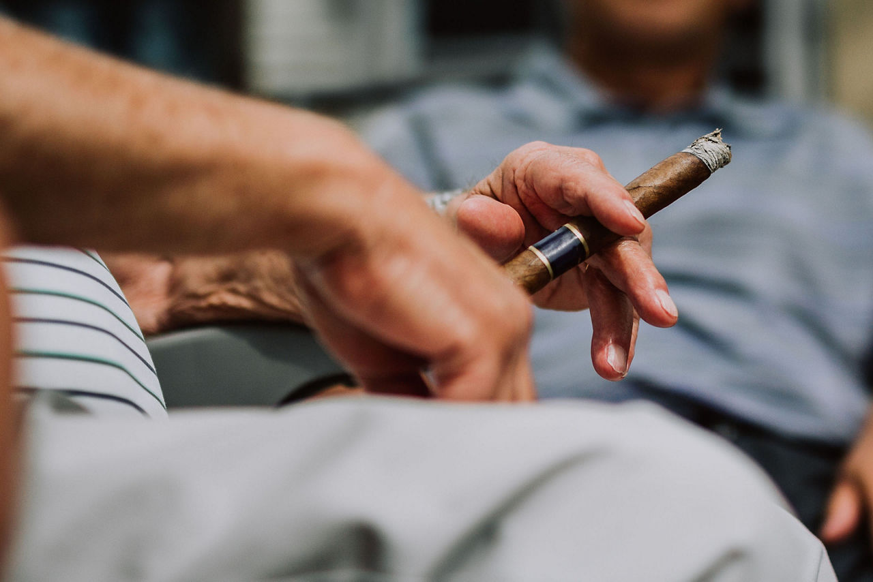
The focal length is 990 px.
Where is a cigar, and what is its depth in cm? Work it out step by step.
Position in the image: (596, 234)
Edge pixels: (514, 281), (726, 143)
Size in pixels = √((726 − 514)² + (281 − 143)²) = 253 px
Real size ≈ 10.5 cm
Depth = focal length × real size ÷ size in pixels = 990 × 10.5 ÷ 253 = 41.1 cm
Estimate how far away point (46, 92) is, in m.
0.326
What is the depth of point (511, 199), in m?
0.447
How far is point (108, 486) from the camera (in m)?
0.317
